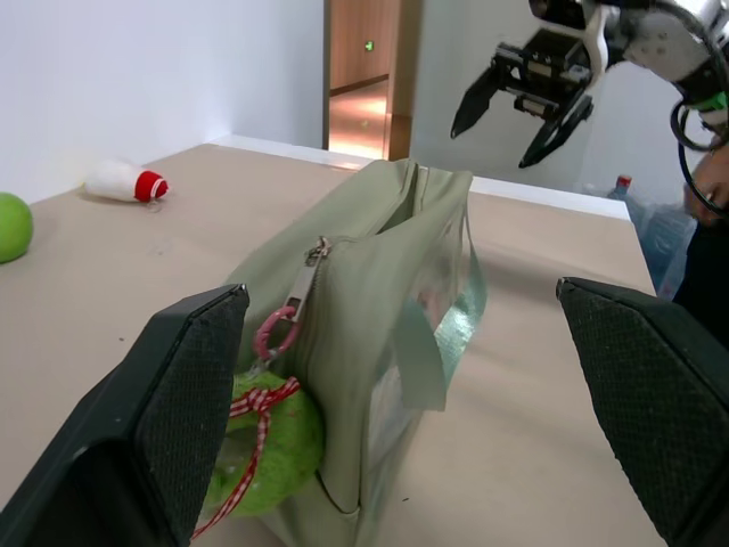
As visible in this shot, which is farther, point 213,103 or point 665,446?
point 213,103

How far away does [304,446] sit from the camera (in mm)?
160

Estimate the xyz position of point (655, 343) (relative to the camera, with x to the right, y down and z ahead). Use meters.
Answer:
(0.046, 0.011, 0.070)

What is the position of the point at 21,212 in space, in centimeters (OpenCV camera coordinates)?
(-36.7, -6.4, 46.8)

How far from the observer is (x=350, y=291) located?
169 millimetres

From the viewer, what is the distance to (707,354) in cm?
6.4

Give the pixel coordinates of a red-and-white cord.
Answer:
(263, 426)

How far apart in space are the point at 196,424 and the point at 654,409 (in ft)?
0.241

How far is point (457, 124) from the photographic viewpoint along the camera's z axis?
391 mm

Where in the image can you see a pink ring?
(276, 331)

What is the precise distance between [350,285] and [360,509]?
92 millimetres

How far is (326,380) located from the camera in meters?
0.165

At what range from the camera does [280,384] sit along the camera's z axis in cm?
15.8

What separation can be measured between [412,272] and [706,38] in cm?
32.9

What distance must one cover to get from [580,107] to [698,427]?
1.150 ft

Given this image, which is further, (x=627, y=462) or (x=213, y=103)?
(x=213, y=103)

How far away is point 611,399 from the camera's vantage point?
0.083 metres

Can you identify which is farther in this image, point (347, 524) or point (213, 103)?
point (213, 103)

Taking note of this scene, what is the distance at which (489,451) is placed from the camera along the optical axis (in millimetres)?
287
